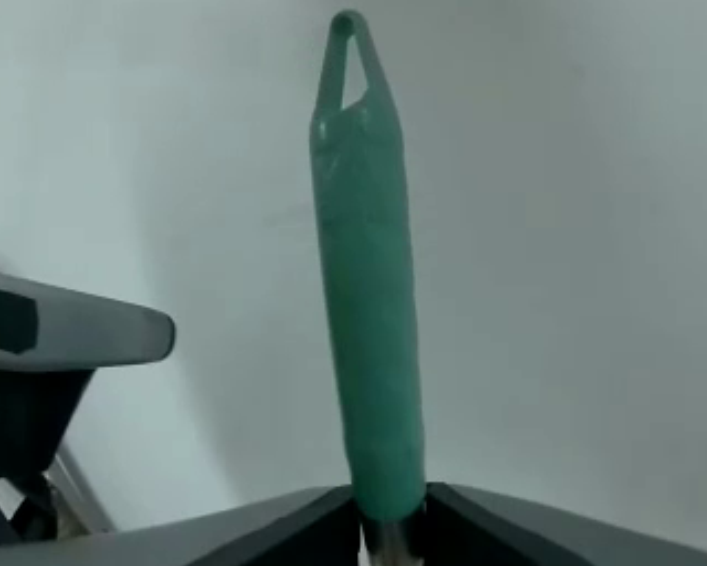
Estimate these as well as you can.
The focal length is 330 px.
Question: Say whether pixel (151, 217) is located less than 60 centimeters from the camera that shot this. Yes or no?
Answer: Yes.

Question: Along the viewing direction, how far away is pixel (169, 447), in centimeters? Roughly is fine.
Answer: 42 centimeters.

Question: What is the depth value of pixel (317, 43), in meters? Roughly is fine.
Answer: 0.21 meters.

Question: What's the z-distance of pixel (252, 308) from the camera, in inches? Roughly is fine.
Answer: 12 inches.

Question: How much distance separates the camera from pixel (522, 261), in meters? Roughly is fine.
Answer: 0.19 meters.

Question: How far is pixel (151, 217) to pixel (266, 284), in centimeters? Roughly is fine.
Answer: 15 centimeters.

